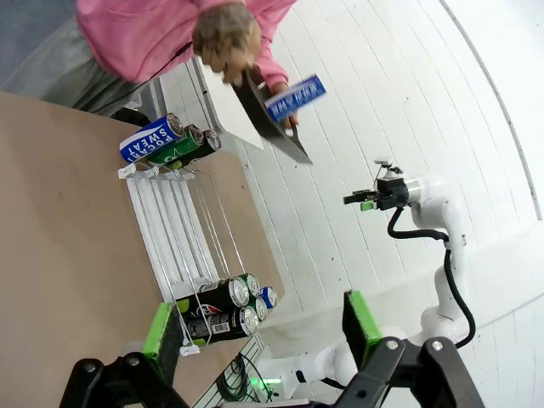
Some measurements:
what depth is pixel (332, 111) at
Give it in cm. Approximately 205 centimetres.
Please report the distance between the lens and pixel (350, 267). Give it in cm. About 205 centimetres from the camera.
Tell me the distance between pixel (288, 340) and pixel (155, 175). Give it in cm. Looks like 197 centimetres.
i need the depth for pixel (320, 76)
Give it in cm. Looks like 205 centimetres.
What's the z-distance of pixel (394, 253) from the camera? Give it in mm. It's 1958 millimetres away.
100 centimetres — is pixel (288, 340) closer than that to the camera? No
